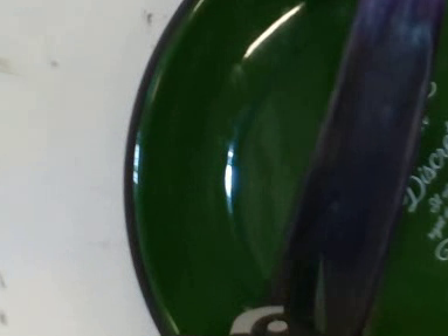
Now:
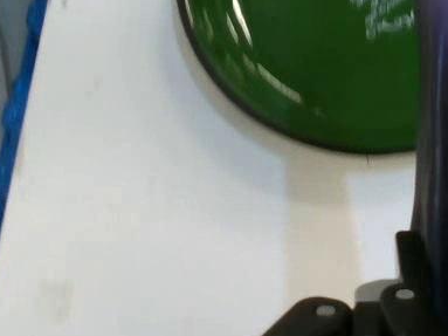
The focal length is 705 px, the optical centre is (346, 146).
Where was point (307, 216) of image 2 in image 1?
out of view
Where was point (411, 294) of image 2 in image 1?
on the gripper
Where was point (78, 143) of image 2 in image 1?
out of view
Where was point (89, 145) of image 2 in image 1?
out of view
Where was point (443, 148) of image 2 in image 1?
moved
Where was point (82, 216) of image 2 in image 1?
out of view
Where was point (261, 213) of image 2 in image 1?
out of view
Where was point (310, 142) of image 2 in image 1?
out of view
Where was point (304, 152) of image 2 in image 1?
out of view
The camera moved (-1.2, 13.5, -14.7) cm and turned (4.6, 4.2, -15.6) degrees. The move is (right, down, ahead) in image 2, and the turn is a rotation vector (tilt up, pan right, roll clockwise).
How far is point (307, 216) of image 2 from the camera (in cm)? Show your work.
Same point in image 1: out of view, so can't triangulate
Depth ≈ 39.5 cm
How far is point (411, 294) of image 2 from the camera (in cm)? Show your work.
Same point in image 1: it moves with the camera, so can't triangulate
Depth ≈ 13.6 cm
